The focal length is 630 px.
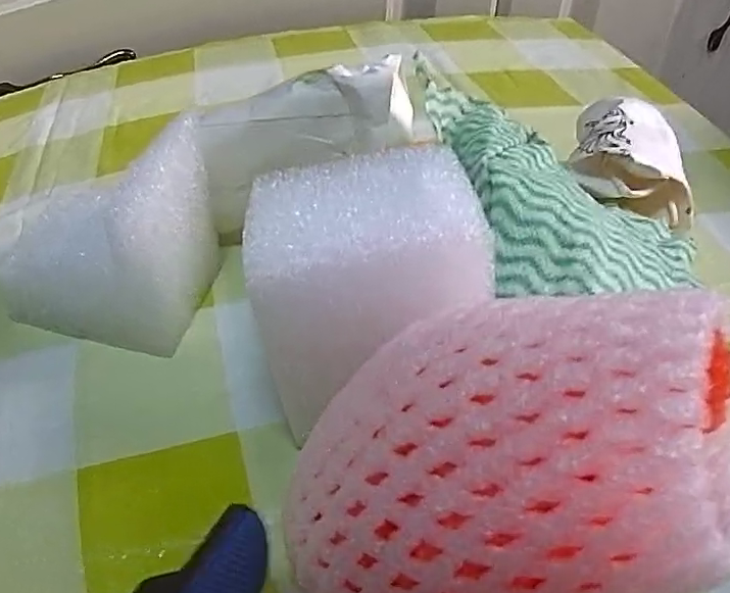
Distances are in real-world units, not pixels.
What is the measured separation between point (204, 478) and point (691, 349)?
14.6 cm

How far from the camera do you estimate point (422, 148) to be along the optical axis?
182mm

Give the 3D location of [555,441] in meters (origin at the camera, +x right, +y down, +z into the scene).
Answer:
(0.029, 0.023, 0.093)

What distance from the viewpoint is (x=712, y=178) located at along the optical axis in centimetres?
30.6

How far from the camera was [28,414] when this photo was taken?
0.20m

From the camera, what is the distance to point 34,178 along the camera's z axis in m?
0.31

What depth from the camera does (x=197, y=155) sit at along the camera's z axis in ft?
0.71

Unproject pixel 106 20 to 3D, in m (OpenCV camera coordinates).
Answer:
(-0.205, -0.206, 0.418)

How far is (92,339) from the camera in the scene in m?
0.22

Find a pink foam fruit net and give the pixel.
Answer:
[520, 475]

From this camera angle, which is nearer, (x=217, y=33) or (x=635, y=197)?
(x=635, y=197)

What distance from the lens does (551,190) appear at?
0.18 m

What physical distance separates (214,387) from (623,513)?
152mm

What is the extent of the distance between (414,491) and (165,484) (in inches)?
4.20

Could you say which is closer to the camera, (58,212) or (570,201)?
(570,201)

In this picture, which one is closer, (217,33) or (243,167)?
(243,167)

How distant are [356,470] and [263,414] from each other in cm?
8.8

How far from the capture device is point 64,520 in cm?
17.2
